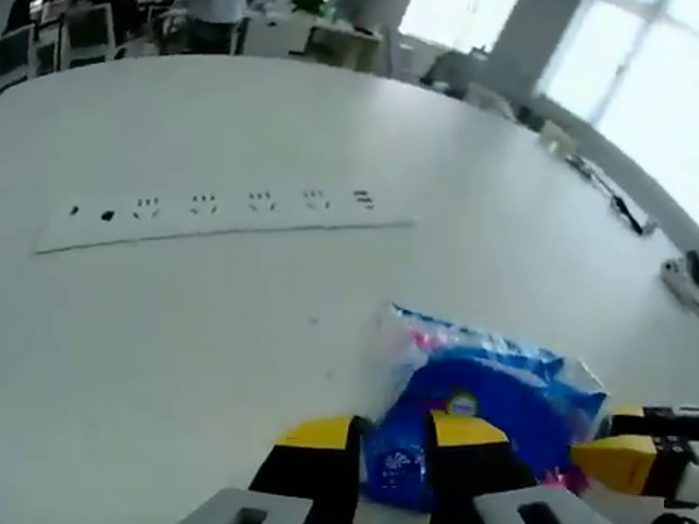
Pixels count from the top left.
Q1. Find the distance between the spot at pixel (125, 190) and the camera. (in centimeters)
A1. 19.8 cm

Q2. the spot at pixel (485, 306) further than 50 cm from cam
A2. no

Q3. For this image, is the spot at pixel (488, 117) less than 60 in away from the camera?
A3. yes

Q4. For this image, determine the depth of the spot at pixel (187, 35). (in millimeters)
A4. 1663 mm

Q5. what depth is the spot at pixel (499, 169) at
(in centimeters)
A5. 45.9 cm

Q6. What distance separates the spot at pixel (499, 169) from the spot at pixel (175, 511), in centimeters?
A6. 54.1 cm

